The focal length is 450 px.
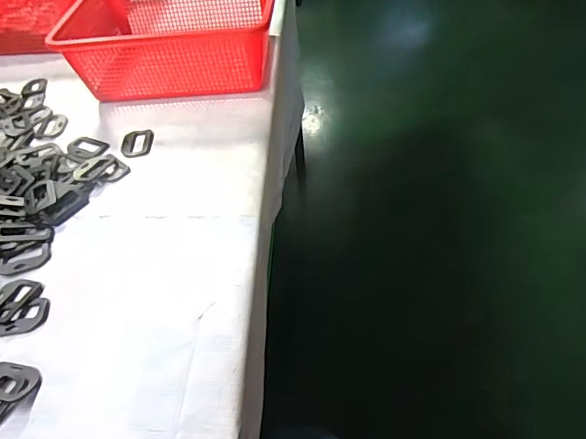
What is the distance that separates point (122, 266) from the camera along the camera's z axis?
0.533 m

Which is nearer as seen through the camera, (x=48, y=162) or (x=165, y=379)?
(x=165, y=379)

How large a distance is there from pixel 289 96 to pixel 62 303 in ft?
3.129

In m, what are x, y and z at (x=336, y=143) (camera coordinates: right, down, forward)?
(0.201, -0.354, 2.122)

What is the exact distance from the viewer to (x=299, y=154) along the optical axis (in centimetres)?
172.7

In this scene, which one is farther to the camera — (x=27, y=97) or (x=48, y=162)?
(x=27, y=97)

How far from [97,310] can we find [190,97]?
0.453 m

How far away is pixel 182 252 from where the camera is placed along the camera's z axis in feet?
1.769

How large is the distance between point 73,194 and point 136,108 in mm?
226

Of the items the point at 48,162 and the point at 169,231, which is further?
the point at 48,162

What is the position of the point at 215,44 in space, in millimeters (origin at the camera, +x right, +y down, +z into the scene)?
(-128, -287, 760)

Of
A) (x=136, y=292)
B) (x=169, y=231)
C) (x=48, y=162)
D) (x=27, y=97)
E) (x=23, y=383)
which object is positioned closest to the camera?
(x=23, y=383)

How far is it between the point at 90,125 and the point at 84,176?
0.148m

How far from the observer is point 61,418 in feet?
1.332

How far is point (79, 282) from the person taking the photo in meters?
0.519

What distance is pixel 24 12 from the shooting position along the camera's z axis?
97.0 centimetres

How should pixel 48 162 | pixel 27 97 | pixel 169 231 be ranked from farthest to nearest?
1. pixel 27 97
2. pixel 48 162
3. pixel 169 231

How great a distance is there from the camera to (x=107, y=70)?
0.812 metres

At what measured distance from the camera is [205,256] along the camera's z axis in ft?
1.739

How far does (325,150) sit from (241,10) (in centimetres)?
99.1

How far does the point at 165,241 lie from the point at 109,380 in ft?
0.597

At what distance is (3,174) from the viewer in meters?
0.667

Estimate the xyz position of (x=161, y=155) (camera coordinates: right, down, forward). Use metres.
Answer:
(-0.198, -0.096, 0.687)
